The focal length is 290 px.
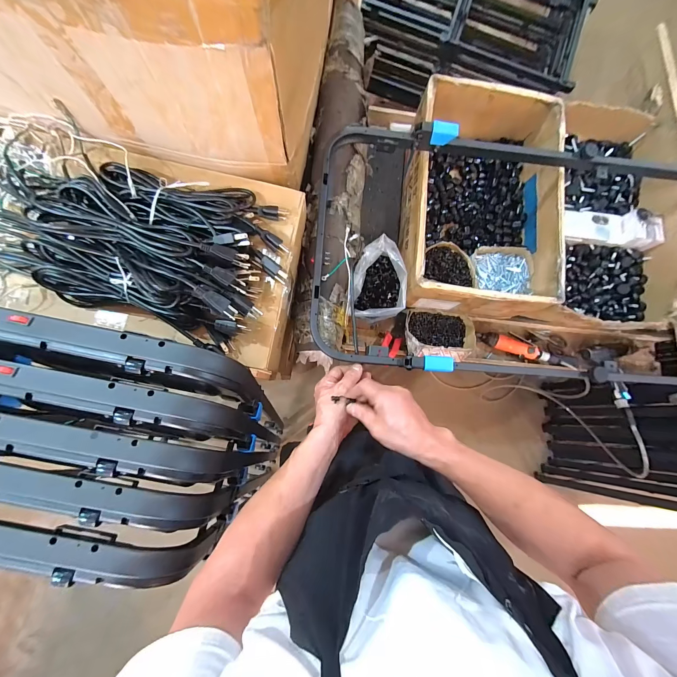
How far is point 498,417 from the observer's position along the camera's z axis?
4.888ft

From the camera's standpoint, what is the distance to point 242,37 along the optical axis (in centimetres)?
33.5

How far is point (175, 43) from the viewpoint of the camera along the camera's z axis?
33.9 centimetres

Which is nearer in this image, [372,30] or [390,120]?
[390,120]

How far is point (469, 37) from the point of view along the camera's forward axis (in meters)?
1.578

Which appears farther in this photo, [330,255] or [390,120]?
[390,120]

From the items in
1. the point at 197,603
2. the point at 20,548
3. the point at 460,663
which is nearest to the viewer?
the point at 460,663

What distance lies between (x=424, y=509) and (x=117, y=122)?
0.726 metres

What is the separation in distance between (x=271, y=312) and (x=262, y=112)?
296mm

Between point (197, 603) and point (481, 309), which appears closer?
point (197, 603)

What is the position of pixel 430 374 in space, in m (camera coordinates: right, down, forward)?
(0.457, 0.178, 1.449)

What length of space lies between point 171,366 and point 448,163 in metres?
0.884

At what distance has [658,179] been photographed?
811mm

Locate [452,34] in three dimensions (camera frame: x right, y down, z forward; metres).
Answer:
(0.483, -1.285, 1.236)

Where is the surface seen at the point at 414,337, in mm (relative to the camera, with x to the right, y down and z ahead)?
(190, -3, 736)

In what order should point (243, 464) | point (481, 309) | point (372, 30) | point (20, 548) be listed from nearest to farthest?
1. point (20, 548)
2. point (243, 464)
3. point (481, 309)
4. point (372, 30)

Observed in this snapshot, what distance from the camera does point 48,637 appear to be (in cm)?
125.3

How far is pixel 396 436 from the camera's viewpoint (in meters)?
0.413

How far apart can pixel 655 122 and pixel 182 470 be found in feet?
4.634

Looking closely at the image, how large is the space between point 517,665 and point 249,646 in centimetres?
19.7

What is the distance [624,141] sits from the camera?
0.864 m

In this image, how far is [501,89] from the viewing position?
0.725 meters

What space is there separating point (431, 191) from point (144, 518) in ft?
3.096
